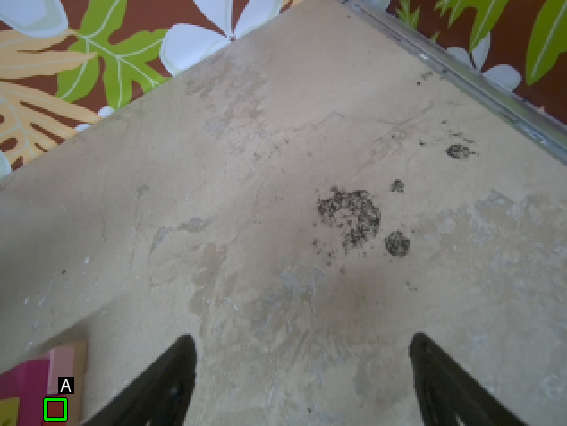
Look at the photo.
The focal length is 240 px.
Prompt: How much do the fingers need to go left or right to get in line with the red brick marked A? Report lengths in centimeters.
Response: Estimate: 17.5 centimeters left.

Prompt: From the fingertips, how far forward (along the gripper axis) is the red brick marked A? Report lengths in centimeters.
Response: Roughly 3.4 centimeters ahead of the tips.

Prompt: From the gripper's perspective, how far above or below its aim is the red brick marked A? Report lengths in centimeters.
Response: A correction of 10.9 centimeters down.

